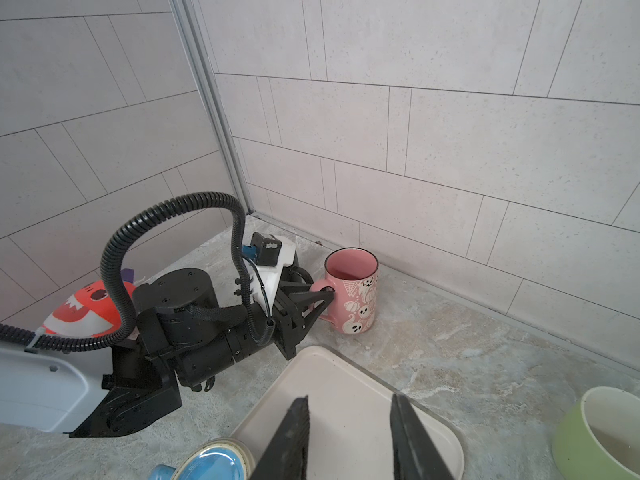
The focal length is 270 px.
### how far r the fingers from the tray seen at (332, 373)
Reply in plain English.
Straight-line range from the fingertips to the tray: 369 millimeters.

### How far away does the pink mug sit from the point where this was shot? Reply in plain English.
The distance from the camera to the pink mug is 418 millimeters.

